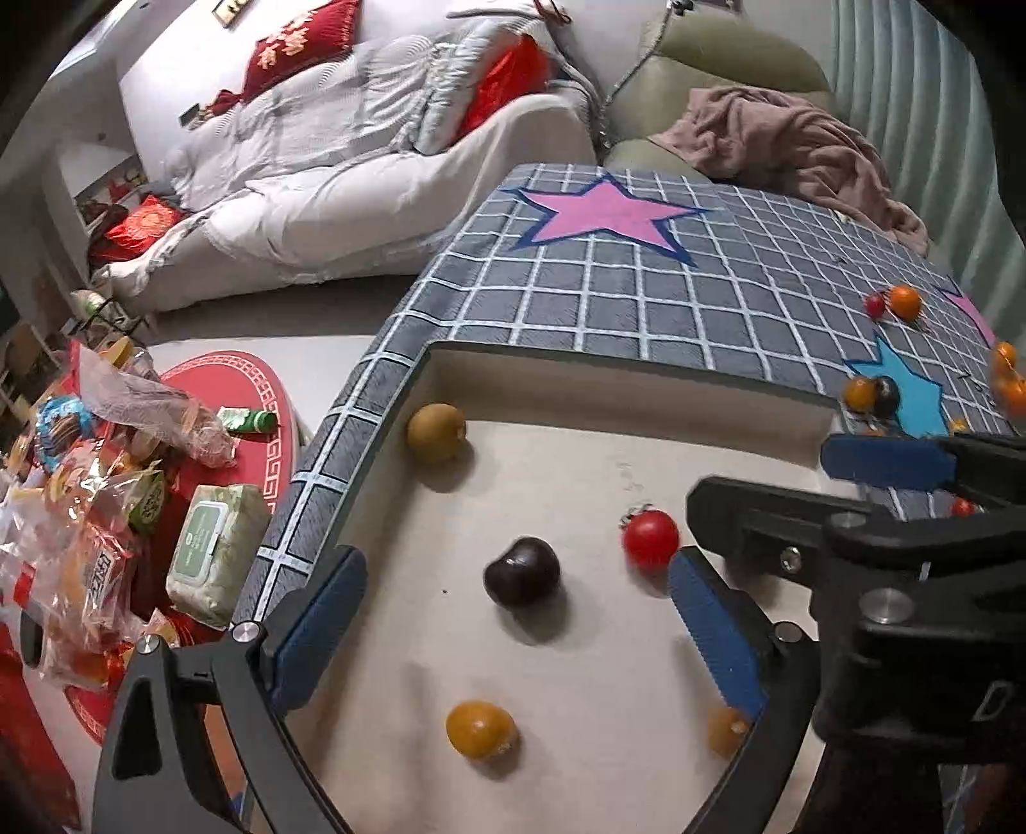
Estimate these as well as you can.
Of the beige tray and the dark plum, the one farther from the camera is the beige tray.
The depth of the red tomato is 13.5 cm.
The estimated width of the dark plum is 2.7 cm.
